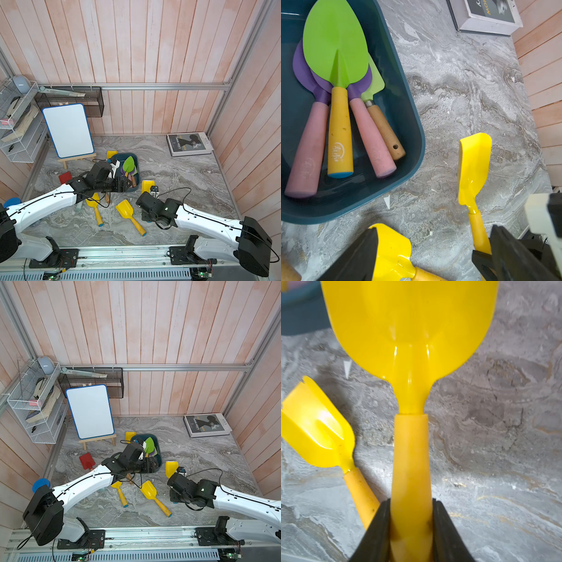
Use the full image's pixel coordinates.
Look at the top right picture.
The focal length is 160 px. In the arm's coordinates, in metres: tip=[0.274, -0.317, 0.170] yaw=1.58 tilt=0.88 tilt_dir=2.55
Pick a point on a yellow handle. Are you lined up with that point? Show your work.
Yellow handle: pixel (340, 136)
Spot straight below the gripper: (372, 203)
Gap right in the picture: about -0.049 m
Gap up in the picture: about 0.075 m
Picture right, in the arm's axes = (cos(yaw), sin(yaw)) = (cos(1.58), sin(1.58)) = (-0.009, 1.000)
Picture up, in the arm's axes = (-sin(yaw), cos(yaw)) = (-1.000, -0.009)
Move = gap right * picture right + gap up * picture up = -0.049 * (-0.009, 1.000) + 0.075 * (-1.000, -0.009) = (-0.075, -0.050) m
Goal = tip + move = (0.274, -0.317) + (-0.075, -0.050) = (0.199, -0.367) m
Length of the move = sqrt((-0.075)^2 + (-0.050)^2) = 0.090 m
Lined up (within 0.02 m)? 0.090 >= 0.02, so no
